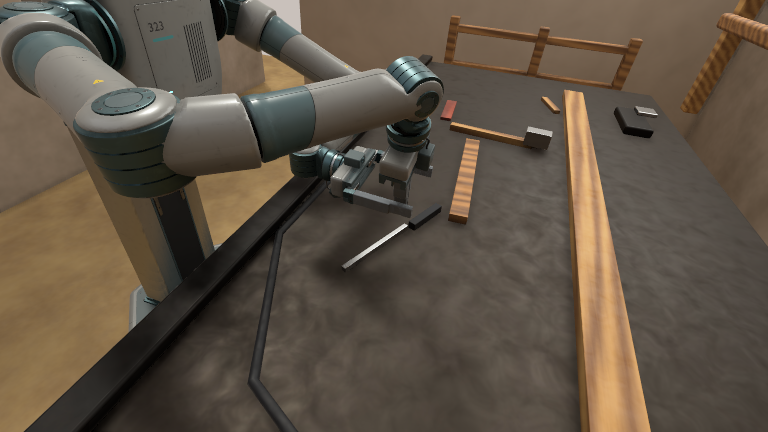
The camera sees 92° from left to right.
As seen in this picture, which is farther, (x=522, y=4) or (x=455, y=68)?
(x=522, y=4)

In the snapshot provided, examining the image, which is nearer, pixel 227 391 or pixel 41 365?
pixel 227 391

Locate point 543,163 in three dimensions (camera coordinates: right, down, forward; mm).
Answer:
(566, -186, 1322)

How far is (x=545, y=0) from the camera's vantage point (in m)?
2.82

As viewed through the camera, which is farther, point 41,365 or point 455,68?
point 455,68

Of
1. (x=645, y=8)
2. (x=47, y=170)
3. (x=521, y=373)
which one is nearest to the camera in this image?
(x=521, y=373)

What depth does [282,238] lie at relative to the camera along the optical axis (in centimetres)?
91.2

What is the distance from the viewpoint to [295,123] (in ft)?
1.39

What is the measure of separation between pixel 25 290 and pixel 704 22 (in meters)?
4.28

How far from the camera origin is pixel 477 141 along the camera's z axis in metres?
1.37

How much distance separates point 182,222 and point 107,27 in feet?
2.24

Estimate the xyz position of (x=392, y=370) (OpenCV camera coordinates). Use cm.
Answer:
(1.5, 27.2, 65.6)

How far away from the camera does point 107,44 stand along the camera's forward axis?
690mm

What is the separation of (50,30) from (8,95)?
6.788 ft

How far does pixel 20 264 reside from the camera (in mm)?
1753

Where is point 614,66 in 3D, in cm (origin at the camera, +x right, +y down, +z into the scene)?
(180.1, -116.8, 291.2)

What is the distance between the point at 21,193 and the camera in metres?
2.11

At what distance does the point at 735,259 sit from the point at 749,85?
2.27m

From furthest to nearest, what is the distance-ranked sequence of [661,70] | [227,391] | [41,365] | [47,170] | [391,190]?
[661,70] → [47,170] → [41,365] → [391,190] → [227,391]

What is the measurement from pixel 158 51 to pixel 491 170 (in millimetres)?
979

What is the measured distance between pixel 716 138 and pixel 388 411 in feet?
10.52

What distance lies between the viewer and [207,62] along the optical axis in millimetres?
907

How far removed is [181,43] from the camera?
0.82 m
